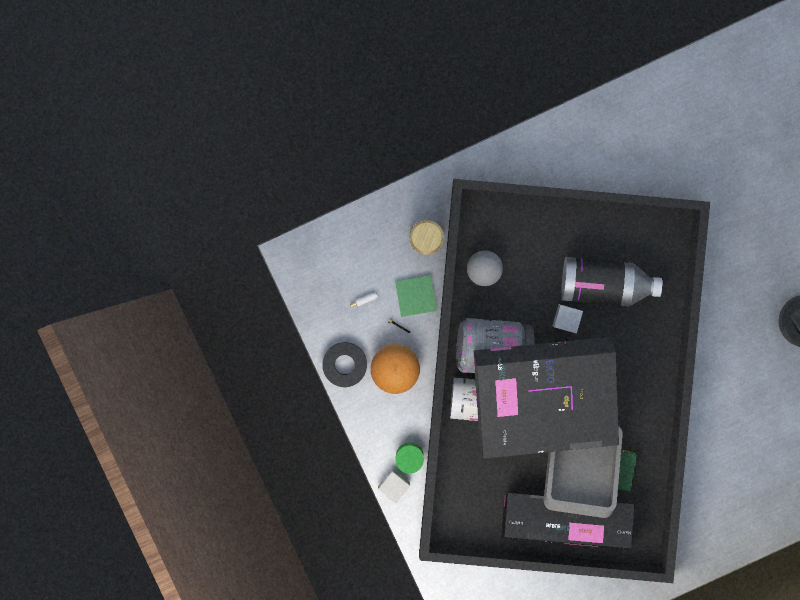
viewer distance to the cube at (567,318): 2.97 m.
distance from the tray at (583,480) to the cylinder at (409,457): 0.28 m.
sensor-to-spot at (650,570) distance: 2.97 m.
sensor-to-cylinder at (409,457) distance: 2.97 m.
